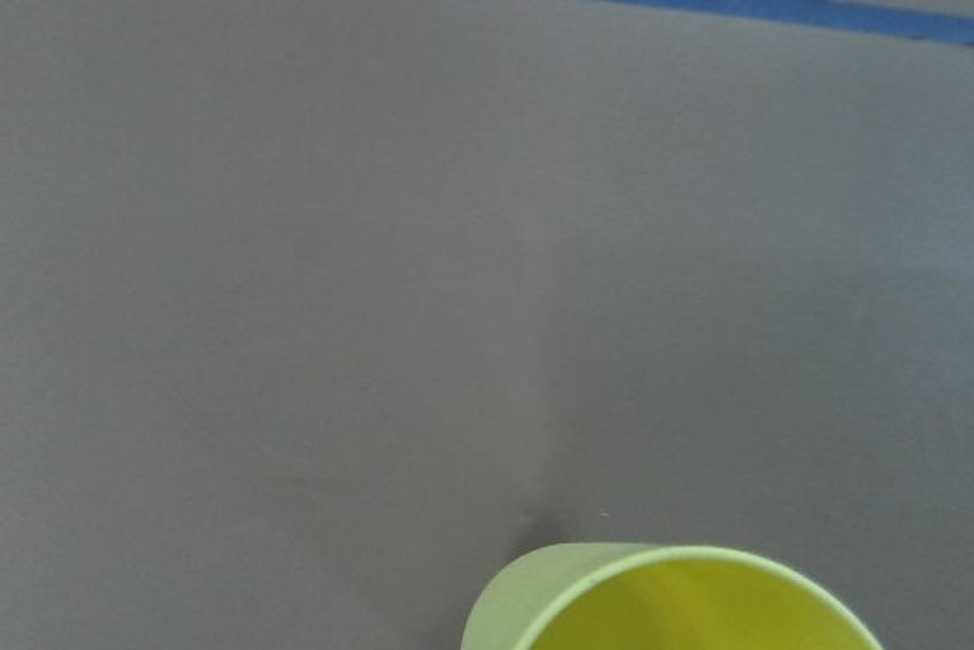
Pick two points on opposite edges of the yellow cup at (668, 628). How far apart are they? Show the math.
Real size ≈ 9.1 cm
Opposite edges: (466, 628), (864, 628)
Size in the image = 864 − 466 = 398 px
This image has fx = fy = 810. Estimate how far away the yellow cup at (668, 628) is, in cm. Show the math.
Depth = focal length × real size / size in the image = 810 × 9.1 / 398 = 18.5 cm
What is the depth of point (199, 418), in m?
0.218
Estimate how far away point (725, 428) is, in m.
0.238
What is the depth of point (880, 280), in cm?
25.1
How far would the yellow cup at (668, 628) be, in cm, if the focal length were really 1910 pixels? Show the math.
Depth = focal length × real size / size in the image = 1910 × 9.1 / 398 = 43.7 cm
